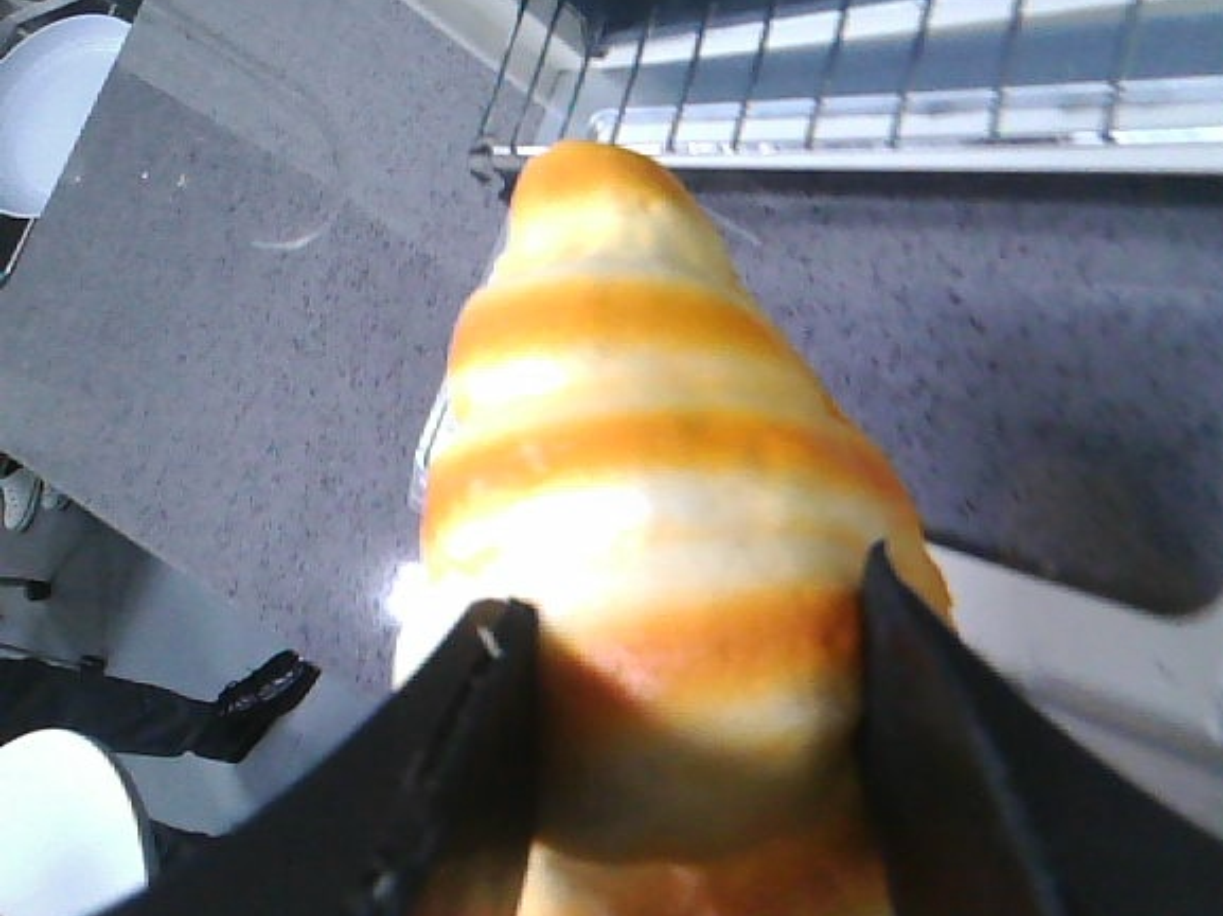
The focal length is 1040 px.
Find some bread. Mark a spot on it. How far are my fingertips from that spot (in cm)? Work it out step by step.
Where the fingertips would meet: at (698, 673), depth: about 11.7 cm
Bread: at (651, 476), depth: about 10.8 cm
Forward = object depth - fingertip depth = 10.8 - 11.7 = -0.9 cm
Right of the fingertips: about -0.5 cm
Down from the fingertips: about -2.3 cm
Distance = sqrt(forward^2 + right^2 + down^2) = sqrt((-0.9)^2 + (-0.5)^2 + (-2.3)^2) = 2.5 cm
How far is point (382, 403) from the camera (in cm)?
45.3
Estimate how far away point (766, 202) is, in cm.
34.6
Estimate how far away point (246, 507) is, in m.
0.49
